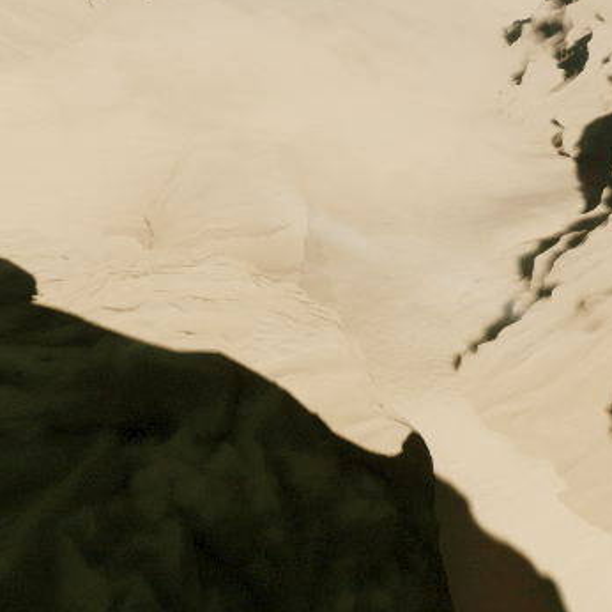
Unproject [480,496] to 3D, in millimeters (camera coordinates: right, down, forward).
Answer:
(7947, 8284, 26780)

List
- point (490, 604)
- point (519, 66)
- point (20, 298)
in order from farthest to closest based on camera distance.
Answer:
point (519, 66), point (490, 604), point (20, 298)

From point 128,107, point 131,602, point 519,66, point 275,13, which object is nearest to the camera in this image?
point 131,602

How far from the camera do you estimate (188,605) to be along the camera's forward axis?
466 inches

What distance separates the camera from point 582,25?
59841 millimetres

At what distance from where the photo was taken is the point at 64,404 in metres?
14.3

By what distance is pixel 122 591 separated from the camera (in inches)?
448

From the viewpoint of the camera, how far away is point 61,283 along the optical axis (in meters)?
19.0

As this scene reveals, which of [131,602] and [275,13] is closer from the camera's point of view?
[131,602]

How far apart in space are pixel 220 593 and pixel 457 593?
14.7 metres

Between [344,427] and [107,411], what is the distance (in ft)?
20.5

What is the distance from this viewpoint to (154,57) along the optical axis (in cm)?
3994

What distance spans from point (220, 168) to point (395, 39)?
38.8m

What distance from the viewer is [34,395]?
47.3 ft

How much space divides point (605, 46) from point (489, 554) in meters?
51.2

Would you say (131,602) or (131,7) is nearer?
(131,602)

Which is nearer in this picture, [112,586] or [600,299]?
[112,586]

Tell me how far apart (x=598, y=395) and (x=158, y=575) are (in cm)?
2204

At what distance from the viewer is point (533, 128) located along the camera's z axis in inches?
2025

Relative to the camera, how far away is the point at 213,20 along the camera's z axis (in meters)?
45.7

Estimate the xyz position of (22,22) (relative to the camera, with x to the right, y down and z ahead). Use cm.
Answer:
(-1944, -1963, 3735)

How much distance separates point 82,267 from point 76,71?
78.7 ft

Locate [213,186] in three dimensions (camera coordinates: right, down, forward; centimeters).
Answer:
(-490, -657, 2993)
